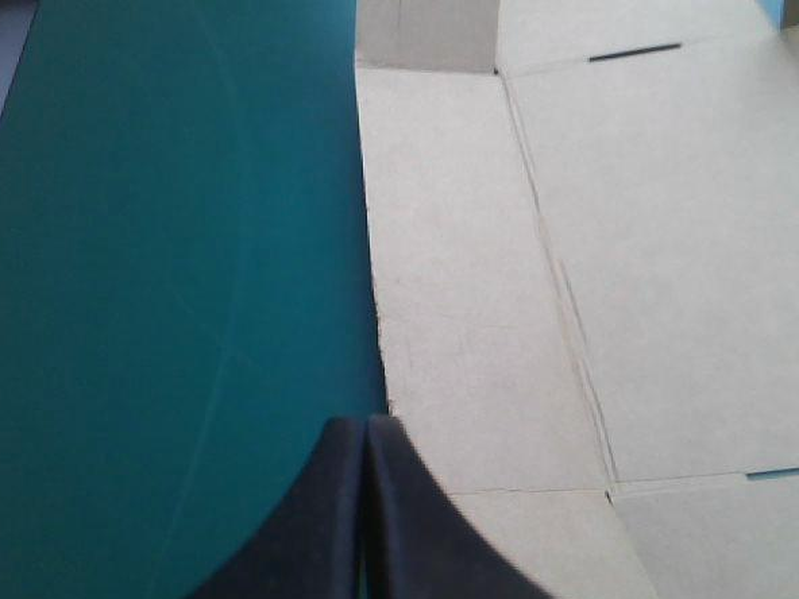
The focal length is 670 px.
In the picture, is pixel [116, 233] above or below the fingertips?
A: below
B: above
B: above

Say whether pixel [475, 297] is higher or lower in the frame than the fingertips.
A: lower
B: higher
B: higher

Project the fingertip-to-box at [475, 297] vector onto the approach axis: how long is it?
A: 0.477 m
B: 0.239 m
B: 0.239 m

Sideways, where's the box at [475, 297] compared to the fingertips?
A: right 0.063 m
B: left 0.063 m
A: right 0.063 m

